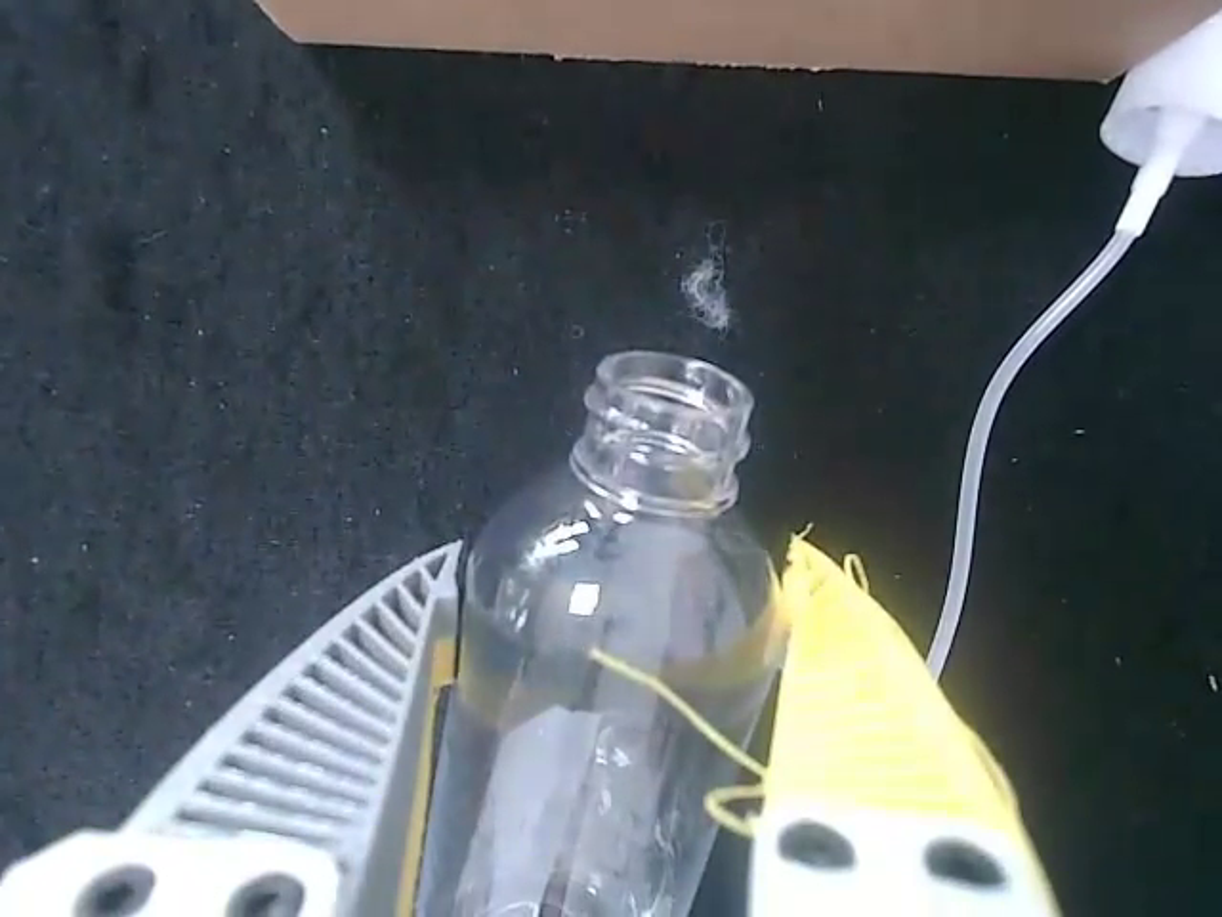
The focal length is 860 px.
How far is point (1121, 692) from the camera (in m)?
0.17
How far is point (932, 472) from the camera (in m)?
0.18
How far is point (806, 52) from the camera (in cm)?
16.9
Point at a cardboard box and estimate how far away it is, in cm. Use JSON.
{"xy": [1075, 39], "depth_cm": 15.0}
